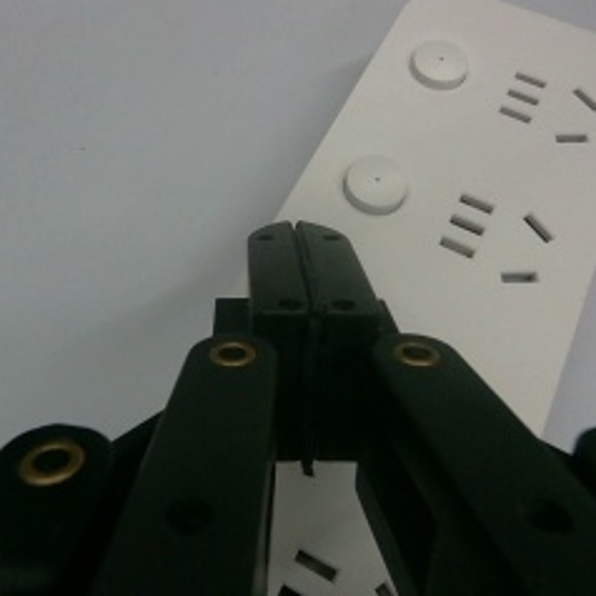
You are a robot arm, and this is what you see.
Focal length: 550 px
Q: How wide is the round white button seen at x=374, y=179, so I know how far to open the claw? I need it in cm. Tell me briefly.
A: Around 1.5 centimetres across.
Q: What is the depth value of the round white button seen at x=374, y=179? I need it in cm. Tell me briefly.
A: Close to 12.9 centimetres.
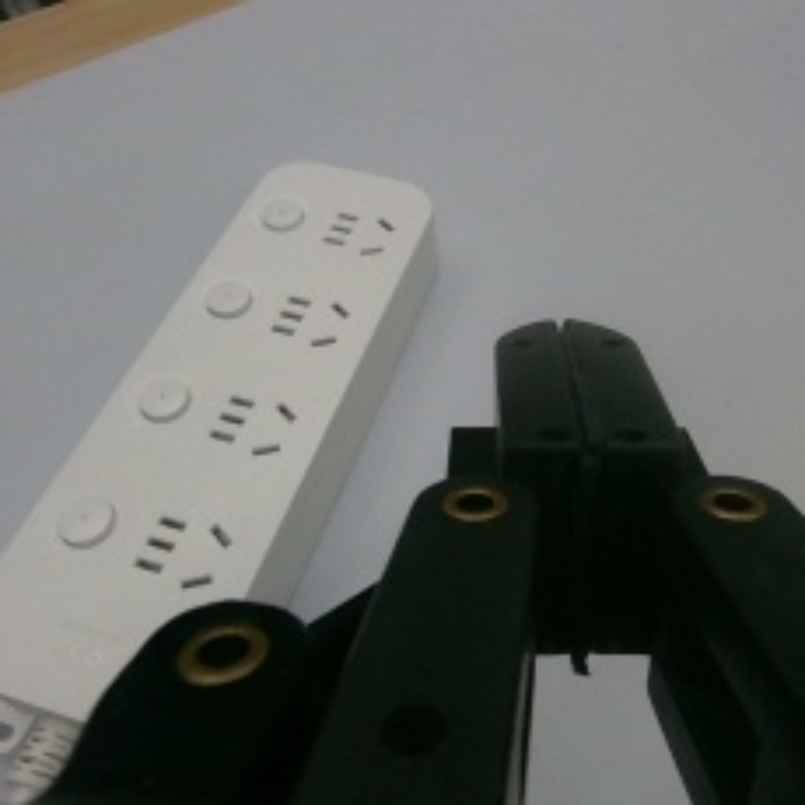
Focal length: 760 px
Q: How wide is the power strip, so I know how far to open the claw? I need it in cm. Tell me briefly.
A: Around 7.7 centimetres across.
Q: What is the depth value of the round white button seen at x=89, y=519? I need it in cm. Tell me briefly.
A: Close to 20.8 centimetres.
